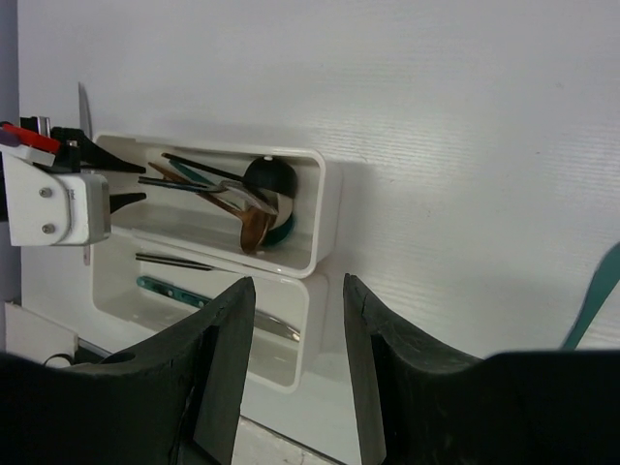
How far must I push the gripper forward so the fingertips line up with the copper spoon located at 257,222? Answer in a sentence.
Measured along the approach axis, the fingertips are short of the copper spoon located at 257,222 by 13.1 centimetres.

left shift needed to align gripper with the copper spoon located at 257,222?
yes

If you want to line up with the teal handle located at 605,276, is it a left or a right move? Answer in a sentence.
Horizontally, the teal handle located at 605,276 is offset from the gripper to the right.

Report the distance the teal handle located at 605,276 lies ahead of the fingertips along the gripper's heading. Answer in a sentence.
The forward distance from the fingertips along the approach axis to the teal handle located at 605,276 is 6.1 centimetres.

